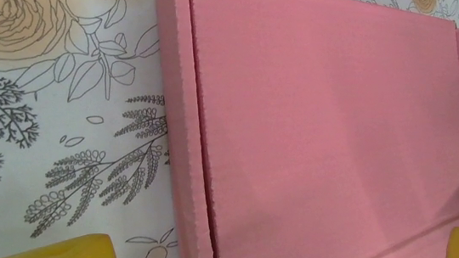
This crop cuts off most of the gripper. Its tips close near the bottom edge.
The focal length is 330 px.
Looking at this frame, how far are the fingertips from the thin cardboard paper box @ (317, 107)? Tell me briefly. About 71 millimetres.
